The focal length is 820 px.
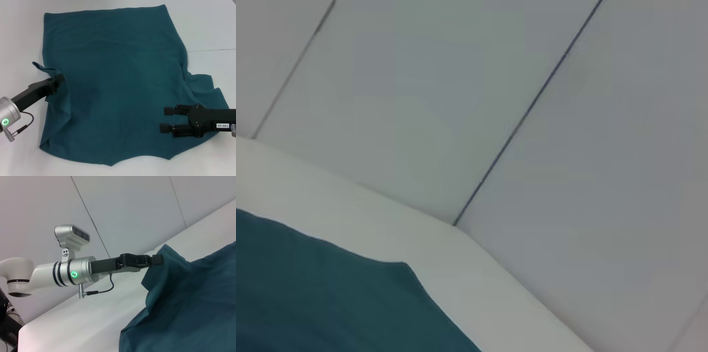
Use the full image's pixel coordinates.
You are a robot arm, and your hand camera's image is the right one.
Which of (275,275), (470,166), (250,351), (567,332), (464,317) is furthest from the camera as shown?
(470,166)

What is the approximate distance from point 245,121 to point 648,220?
20.47 inches

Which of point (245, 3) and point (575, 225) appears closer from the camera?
point (245, 3)

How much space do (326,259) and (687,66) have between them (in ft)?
1.959

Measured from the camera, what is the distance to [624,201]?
3.598ft

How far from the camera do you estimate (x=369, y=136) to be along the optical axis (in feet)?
3.610

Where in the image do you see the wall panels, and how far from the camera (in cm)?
(505, 14), 114.4 cm

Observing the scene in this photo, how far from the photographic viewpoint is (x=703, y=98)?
1.073m

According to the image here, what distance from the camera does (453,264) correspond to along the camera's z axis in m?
1.014

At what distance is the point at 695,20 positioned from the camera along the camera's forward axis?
1.117 m

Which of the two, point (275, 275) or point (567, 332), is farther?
point (567, 332)

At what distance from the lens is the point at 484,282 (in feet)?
3.351

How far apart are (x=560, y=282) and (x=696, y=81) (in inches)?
12.44

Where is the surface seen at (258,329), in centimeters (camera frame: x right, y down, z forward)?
(-13.6, 9.9, 51.6)

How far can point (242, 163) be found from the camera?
86.5 cm

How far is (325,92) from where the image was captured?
1033 millimetres

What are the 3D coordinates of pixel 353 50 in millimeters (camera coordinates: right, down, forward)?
(-150, -161, 1031)

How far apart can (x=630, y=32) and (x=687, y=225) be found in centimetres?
30.1
